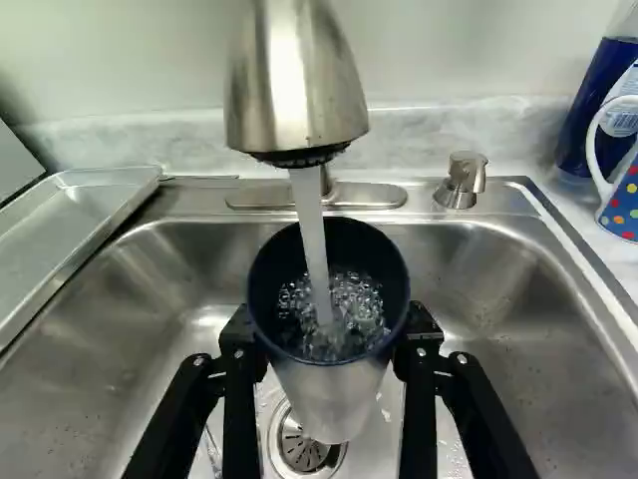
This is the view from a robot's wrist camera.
What's the z-distance of the faucet near (x=293, y=90) from the camera? 7.3 centimetres
What's the depth of the sink near (x=498, y=329) in this frame? 32.6 centimetres
Compare the depth of the point at (x=447, y=169) and the point at (x=182, y=417); which is closer to the camera? The point at (x=182, y=417)
please estimate depth for the cup near (x=322, y=395) 11.3 centimetres
whether the point at (x=449, y=308) is farther from the viewer than the point at (x=560, y=456)
Return a boolean. True
Along the viewing direction, how far away is the point at (x=150, y=27)? 30.0 centimetres
